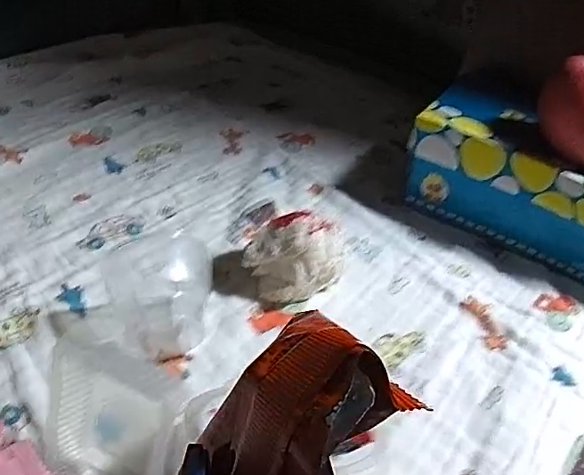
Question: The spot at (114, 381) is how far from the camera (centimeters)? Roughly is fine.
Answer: 19

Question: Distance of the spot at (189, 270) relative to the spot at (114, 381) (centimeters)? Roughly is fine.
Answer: 11

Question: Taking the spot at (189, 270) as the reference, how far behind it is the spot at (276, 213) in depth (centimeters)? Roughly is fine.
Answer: 13

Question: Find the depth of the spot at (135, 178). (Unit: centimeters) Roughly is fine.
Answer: 45

